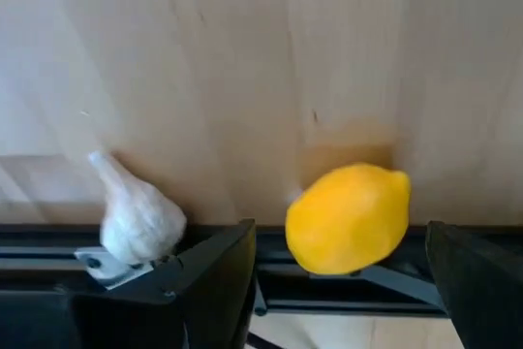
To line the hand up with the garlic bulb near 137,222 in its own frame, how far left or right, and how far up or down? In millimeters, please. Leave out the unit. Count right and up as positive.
(-101, -26)
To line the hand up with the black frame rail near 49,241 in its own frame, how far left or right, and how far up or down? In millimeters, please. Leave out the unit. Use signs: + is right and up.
(-178, -54)
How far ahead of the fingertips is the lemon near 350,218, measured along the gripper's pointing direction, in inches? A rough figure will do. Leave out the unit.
1
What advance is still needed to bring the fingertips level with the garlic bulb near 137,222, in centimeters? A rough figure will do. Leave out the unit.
5
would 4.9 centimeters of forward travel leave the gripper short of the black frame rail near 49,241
yes
